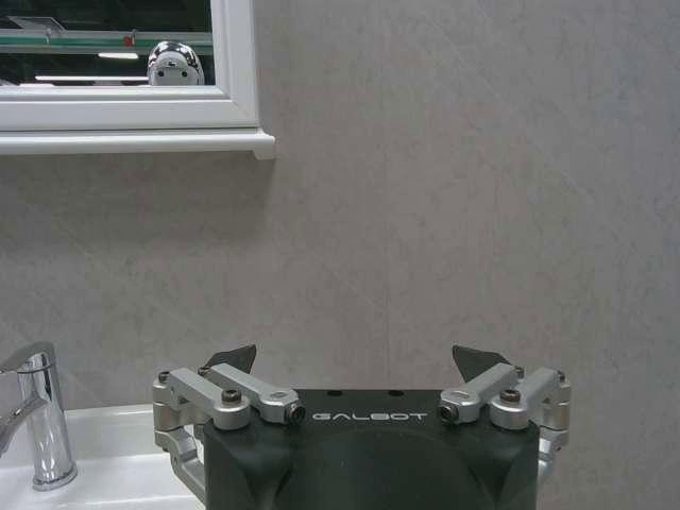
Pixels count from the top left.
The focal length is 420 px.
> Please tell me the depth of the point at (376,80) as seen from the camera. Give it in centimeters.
61.7 centimeters
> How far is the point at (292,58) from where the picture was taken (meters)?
0.600 meters
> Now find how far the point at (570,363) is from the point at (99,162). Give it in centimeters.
81.4 centimeters
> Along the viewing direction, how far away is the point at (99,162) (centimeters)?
58.3 centimeters
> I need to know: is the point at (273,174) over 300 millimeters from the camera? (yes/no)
yes
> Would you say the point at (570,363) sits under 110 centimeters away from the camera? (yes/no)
yes
